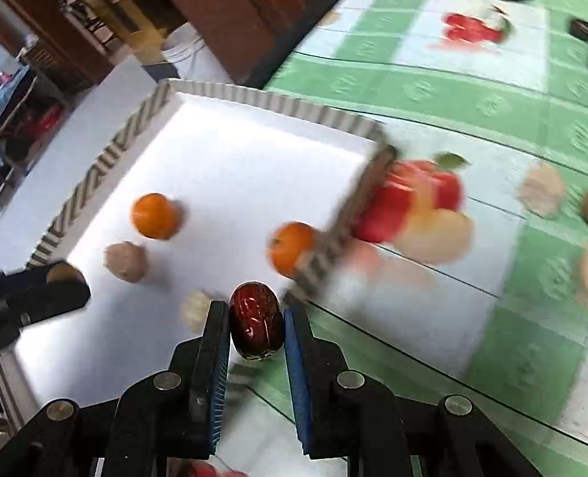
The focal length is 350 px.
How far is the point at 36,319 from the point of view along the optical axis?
5.26 inches

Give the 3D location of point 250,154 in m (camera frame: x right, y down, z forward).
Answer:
(-0.033, -0.065, 0.264)

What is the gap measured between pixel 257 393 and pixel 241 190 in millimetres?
140

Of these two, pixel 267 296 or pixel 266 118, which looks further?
pixel 266 118

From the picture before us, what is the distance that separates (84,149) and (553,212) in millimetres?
2834

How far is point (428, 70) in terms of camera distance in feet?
0.807

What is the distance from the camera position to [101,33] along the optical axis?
3291mm

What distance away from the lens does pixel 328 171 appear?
232 millimetres

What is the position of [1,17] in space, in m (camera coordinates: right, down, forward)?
(-3.375, -2.634, 2.436)

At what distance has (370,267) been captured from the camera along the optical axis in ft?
0.645

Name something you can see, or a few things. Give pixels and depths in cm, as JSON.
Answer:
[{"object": "dark red jujube", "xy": [256, 319], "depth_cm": 11.6}, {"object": "green checked tablecloth", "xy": [436, 93], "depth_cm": 23.2}]

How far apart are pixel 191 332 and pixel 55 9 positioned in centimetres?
378.5

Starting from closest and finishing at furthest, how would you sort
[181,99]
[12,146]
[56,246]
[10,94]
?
[56,246]
[181,99]
[10,94]
[12,146]

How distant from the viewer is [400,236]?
0.649 ft

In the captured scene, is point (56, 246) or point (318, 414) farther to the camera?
point (56, 246)

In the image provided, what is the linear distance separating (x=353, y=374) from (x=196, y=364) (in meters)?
0.040

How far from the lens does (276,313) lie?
0.120 metres

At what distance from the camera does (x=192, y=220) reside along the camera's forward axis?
254mm
